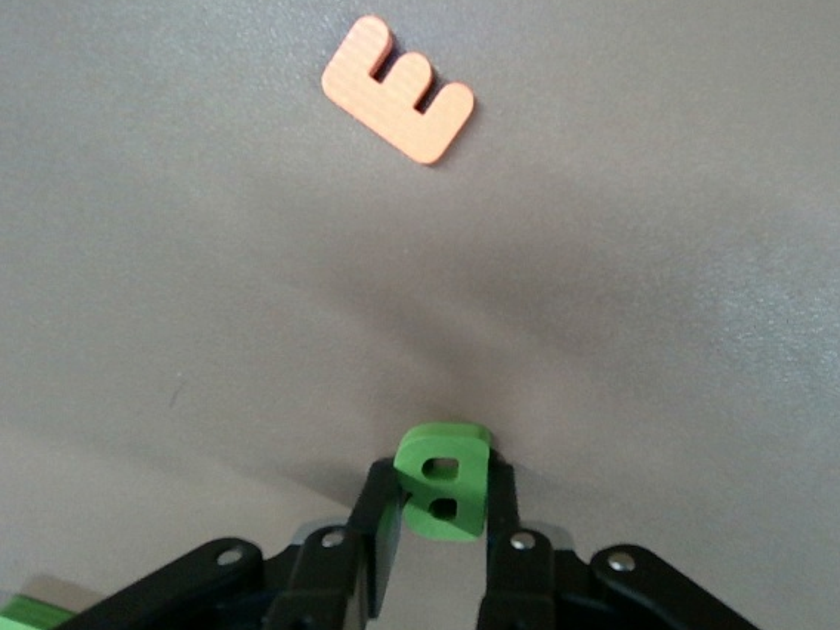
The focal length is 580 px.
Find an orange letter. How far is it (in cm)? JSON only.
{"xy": [397, 87], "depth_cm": 13.0}
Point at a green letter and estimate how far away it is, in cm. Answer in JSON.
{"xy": [439, 478], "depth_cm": 15.4}
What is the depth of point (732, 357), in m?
0.153
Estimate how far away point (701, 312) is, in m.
0.150
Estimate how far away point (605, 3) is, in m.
0.132
